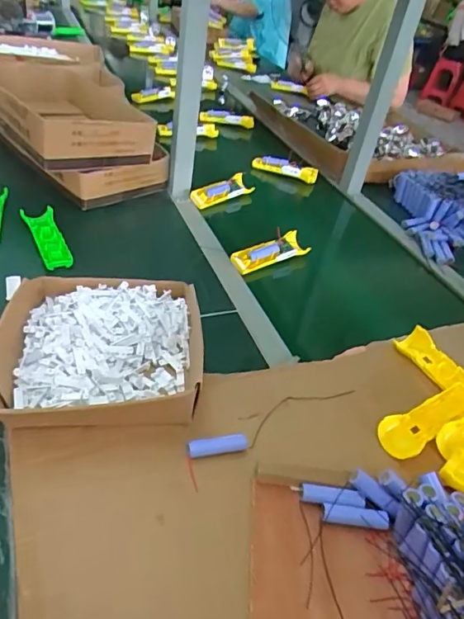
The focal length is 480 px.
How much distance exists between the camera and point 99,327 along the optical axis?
608 mm

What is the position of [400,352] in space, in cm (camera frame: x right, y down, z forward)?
(25.6, 6.5, 72.6)

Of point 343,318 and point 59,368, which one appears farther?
point 343,318

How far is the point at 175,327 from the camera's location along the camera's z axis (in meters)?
0.634

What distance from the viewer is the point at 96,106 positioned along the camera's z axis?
42.80 inches

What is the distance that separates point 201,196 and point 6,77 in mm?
538

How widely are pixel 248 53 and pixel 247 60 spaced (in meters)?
0.091

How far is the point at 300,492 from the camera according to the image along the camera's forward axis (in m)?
0.505

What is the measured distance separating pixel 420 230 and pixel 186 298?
2.043 ft

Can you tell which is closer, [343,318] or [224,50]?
[224,50]

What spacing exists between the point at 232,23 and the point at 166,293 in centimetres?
238.4

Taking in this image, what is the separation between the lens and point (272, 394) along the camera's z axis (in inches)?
24.17

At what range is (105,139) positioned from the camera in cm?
83.3

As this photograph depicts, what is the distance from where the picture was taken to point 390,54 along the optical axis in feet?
3.252

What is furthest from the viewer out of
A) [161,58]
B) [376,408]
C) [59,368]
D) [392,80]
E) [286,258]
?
[161,58]

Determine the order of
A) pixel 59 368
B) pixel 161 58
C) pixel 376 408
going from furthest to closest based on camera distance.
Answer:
pixel 161 58, pixel 376 408, pixel 59 368

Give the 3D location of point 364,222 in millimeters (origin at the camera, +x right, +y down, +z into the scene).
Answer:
(580, -381, 2083)

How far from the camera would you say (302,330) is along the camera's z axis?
1.709 meters

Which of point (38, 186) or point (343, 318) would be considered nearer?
point (38, 186)

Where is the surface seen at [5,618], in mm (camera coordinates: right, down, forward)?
(-189, 257, 396)

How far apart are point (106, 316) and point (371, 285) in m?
1.777

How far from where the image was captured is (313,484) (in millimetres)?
500

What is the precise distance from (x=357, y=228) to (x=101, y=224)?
1.490 meters
